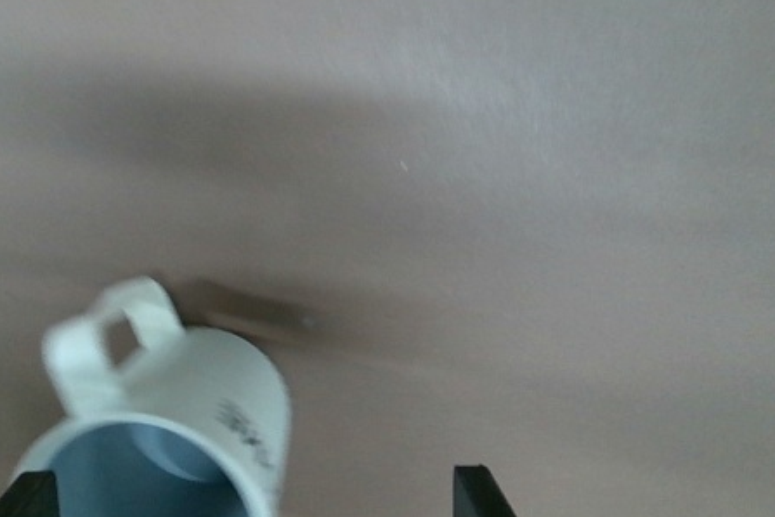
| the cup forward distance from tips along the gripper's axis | 13.2cm |
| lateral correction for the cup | Left |
